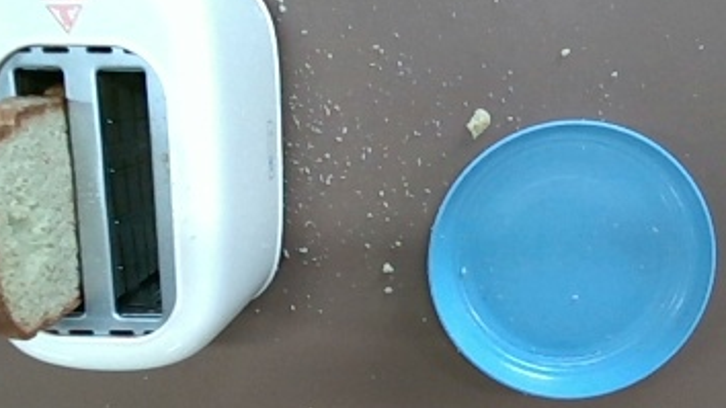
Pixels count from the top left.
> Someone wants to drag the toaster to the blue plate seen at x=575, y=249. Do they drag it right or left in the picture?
right
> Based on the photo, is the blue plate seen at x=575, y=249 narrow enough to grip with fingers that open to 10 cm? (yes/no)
no
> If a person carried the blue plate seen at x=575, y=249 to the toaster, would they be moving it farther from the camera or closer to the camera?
closer
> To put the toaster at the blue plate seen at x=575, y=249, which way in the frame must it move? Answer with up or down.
down
